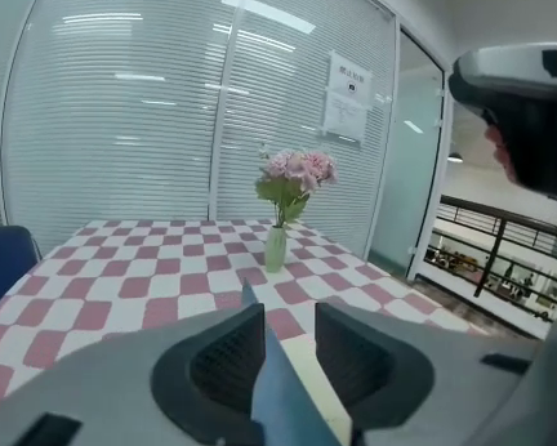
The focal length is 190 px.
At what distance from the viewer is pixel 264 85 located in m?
0.78

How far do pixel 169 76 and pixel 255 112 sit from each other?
40.6 cm

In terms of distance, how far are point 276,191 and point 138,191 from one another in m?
0.64

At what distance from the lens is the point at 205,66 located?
0.66 meters

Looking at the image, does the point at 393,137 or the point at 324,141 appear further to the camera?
the point at 393,137

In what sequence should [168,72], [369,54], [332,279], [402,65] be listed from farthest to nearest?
[402,65], [369,54], [168,72], [332,279]

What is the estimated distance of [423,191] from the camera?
165.6 cm

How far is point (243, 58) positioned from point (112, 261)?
3.024 feet

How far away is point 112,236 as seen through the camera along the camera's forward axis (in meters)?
0.57

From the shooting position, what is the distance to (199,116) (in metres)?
0.72

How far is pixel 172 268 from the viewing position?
0.47 m

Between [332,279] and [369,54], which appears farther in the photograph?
[369,54]

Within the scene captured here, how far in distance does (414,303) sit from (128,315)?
626 millimetres

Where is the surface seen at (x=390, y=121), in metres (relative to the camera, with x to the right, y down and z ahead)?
(0.765, -0.693, 1.114)

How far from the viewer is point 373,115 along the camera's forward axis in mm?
1050

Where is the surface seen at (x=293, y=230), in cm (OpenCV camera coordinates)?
(6.7, 3.3, 87.3)

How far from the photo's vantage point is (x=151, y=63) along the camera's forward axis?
572mm
